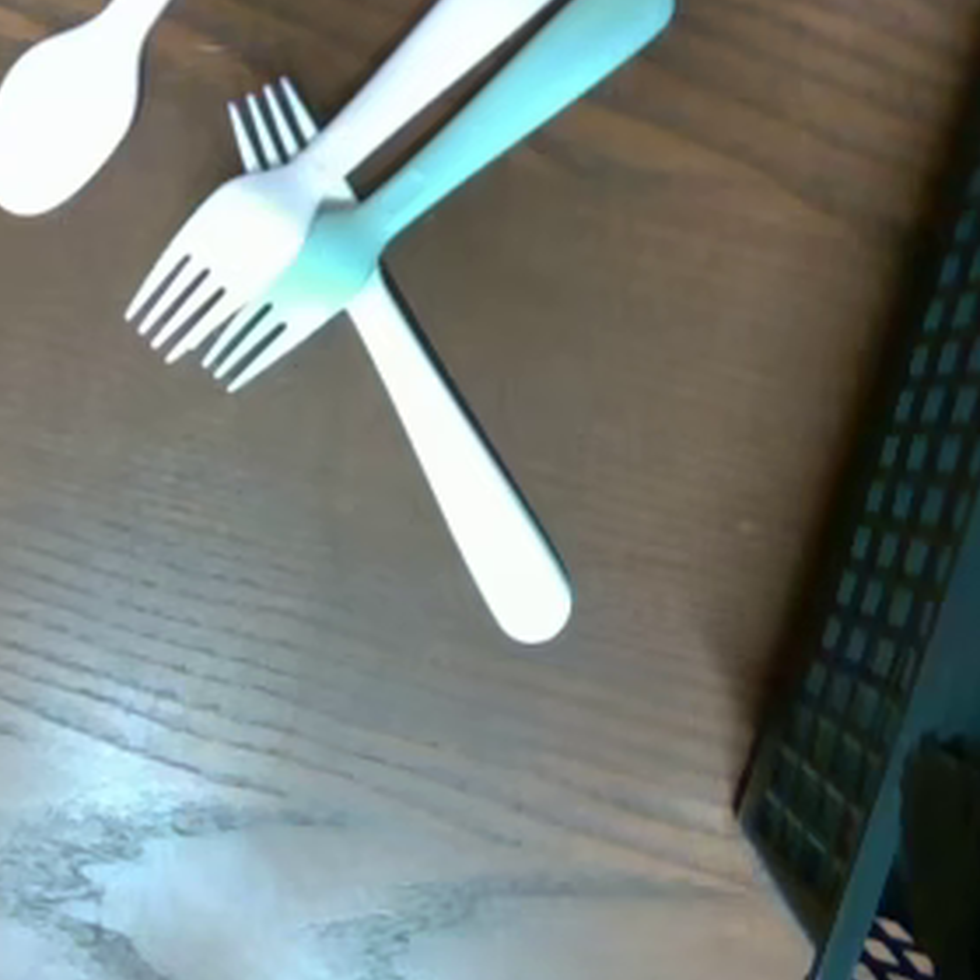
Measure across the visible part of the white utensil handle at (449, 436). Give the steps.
True span ≈ 10.6 cm
Opposite edges: (372, 282), (549, 636)
Span in the image = √((549 − 372)² + (636 − 282)²) = 396 px
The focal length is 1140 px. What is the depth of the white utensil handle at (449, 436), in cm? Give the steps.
Distance = focal length × true span / span in the image = 1140 × 10.6 / 396 = 30.5 cm
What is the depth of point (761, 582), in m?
0.31
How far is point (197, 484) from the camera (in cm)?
30.1
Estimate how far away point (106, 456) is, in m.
0.30
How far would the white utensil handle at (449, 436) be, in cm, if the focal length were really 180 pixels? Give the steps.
Distance = focal length × true span / span in the image = 180 × 10.6 / 396 = 4.8 cm
